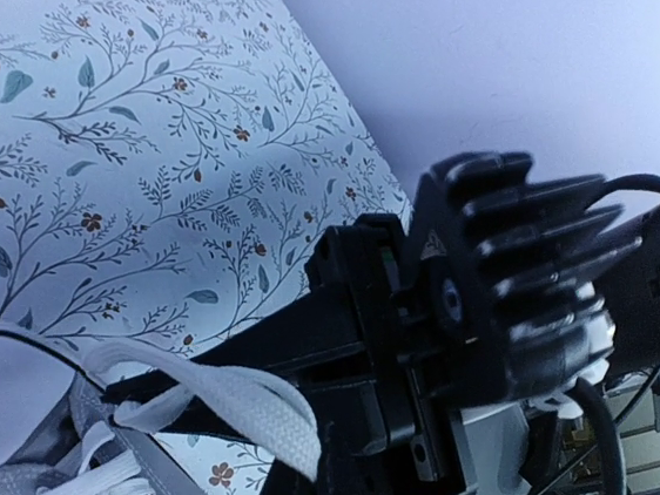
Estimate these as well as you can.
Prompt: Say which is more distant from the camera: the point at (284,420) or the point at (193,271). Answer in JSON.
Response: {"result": "point at (193,271)"}

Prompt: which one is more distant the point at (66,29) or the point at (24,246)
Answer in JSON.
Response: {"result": "point at (66,29)"}

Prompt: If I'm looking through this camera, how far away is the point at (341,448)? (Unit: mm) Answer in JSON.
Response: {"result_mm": 81}

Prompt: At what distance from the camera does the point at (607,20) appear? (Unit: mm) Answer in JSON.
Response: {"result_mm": 396}

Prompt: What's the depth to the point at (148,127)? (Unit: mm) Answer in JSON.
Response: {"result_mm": 279}

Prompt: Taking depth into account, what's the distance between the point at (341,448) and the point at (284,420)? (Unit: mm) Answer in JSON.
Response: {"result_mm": 14}

